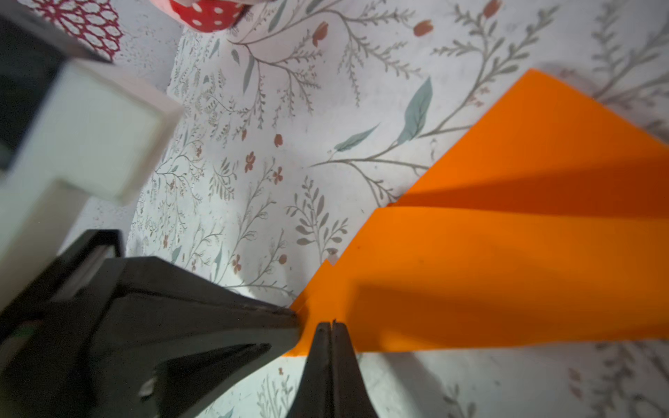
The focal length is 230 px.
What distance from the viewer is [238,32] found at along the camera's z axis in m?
0.263

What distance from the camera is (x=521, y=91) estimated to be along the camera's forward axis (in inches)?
3.03

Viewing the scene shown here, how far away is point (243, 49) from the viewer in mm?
247

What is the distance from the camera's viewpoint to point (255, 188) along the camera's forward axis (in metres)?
0.186

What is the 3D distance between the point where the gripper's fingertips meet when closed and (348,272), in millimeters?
28

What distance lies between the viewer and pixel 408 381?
91 millimetres

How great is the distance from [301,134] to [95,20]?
1.805ft

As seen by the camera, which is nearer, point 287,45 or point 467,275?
point 467,275

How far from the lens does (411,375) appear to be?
0.296 ft

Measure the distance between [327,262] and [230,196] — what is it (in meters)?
0.131

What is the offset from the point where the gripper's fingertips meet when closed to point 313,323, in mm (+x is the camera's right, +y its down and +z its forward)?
(-9, 9, 29)

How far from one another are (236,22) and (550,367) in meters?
0.362

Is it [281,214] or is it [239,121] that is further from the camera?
[239,121]

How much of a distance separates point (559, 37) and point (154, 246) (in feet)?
1.455

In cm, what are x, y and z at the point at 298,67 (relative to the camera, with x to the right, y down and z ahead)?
(-2.6, -9.5, 17.4)

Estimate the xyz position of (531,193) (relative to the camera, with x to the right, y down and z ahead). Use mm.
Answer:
(62, -3, 72)

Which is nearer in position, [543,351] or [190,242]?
[543,351]

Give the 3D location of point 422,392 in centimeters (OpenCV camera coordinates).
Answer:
(3.3, 6.6, 8.7)

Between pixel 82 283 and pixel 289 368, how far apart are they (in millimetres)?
103

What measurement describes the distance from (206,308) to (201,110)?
0.280 m

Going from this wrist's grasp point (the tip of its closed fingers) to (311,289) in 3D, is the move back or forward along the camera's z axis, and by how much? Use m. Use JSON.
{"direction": "forward", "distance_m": 0.033}

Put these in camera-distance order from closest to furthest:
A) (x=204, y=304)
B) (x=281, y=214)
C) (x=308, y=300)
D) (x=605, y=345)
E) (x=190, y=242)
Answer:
1. (x=605, y=345)
2. (x=204, y=304)
3. (x=308, y=300)
4. (x=281, y=214)
5. (x=190, y=242)

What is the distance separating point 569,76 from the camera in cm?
7.4

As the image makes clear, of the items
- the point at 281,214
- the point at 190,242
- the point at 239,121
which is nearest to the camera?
the point at 281,214

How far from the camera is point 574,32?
0.075 m

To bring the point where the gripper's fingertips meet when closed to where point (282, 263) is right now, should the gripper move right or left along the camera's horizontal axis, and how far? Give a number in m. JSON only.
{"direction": "left", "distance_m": 0.032}

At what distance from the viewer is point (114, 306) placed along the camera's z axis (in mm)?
82
